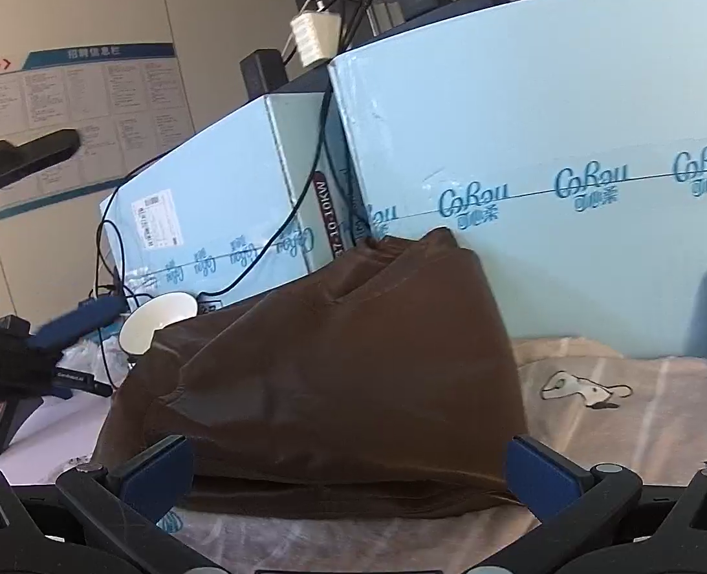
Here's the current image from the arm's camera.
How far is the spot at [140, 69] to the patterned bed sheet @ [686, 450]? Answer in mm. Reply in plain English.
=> Measured in 3D, the distance from the spot at [140, 69] to the patterned bed sheet @ [686, 450] is 2699 millimeters.
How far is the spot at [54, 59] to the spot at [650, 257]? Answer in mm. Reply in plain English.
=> Measured in 3D, the distance from the spot at [54, 59] to the spot at [650, 257] is 2529 millimeters.
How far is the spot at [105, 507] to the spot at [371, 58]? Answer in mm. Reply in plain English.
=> Measured in 3D, the distance from the spot at [105, 507] to the spot at [371, 58] is 341 millimeters.
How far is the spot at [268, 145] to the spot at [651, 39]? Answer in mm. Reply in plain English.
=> Measured in 3D, the distance from the spot at [268, 145] to the spot at [651, 39] is 324 millimeters.
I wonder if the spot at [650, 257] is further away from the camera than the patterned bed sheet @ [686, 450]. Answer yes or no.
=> yes
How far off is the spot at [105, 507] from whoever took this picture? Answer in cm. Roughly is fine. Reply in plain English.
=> Along the camera's viewing axis, the spot at [105, 507] is 7 centimeters out.
